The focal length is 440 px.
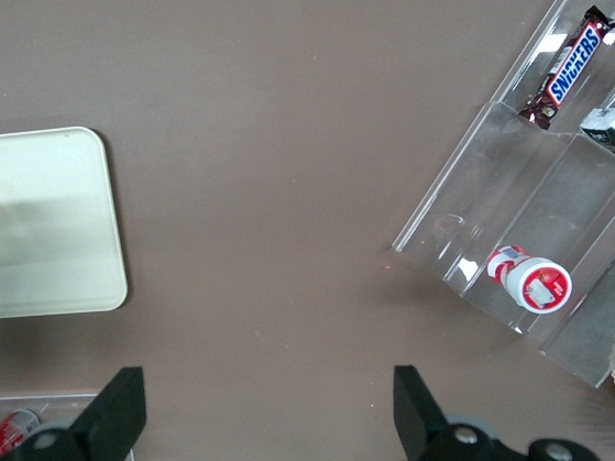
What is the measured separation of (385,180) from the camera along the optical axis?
58.2 centimetres

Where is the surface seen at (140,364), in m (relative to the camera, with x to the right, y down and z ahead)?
(-0.249, 0.200, 0.653)

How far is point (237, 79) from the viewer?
22.20 inches

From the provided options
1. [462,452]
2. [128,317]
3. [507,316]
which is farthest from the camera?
[128,317]

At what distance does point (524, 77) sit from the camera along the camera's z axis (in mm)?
538

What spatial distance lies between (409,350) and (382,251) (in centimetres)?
15.0

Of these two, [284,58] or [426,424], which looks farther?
[284,58]

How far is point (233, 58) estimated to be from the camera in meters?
0.559

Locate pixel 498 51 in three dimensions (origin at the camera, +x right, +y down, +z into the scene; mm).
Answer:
(237, -223, 543)

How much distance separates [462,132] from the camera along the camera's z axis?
0.565 m

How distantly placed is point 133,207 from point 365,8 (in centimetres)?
40.4

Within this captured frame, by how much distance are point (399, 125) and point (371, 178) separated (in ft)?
0.254

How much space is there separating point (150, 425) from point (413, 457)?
665 mm

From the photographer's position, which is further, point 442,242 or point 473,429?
point 442,242

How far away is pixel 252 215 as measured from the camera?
599 millimetres

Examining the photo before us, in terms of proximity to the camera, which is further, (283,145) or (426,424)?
(283,145)

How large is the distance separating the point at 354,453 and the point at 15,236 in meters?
0.586

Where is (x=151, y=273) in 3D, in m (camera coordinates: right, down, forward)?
(-0.223, 0.061, 0.622)

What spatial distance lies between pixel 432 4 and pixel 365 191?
244 mm

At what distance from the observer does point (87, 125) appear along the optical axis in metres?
0.585

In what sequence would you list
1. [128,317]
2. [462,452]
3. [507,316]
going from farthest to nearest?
[128,317], [507,316], [462,452]

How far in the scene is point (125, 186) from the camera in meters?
0.599

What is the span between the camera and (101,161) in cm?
59.1
